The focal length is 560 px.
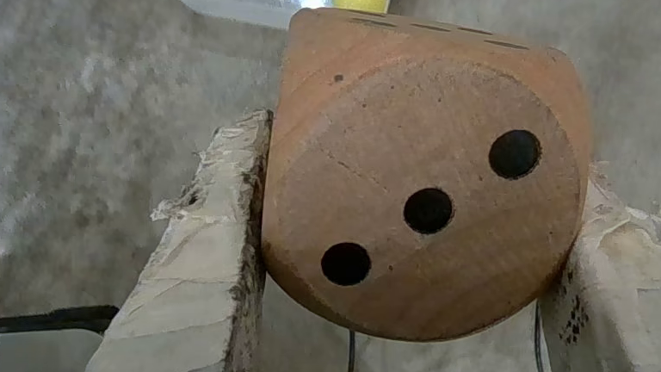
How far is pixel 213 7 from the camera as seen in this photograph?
0.663 meters

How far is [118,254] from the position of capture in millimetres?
668

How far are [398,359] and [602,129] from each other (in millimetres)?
345

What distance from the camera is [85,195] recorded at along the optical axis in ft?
2.243

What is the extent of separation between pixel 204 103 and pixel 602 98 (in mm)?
472

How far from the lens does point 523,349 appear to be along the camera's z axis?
0.592 metres

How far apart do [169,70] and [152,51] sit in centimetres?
3.5

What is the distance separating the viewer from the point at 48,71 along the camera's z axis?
71.3 cm

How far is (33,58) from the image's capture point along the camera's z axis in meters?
0.719

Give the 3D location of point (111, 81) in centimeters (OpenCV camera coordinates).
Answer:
(-27.6, -13.2, 70.1)

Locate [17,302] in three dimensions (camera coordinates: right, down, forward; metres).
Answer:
(-0.374, 0.139, 0.677)

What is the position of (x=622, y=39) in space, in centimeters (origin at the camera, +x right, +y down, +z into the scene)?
(34.2, -17.2, 62.9)

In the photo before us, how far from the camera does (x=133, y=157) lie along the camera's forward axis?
68.3cm

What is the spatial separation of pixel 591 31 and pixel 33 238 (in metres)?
0.714

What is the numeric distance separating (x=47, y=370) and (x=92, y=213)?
0.309 m

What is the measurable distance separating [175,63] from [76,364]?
0.406 meters

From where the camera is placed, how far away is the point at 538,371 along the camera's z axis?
58.8cm

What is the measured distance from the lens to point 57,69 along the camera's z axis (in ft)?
2.337
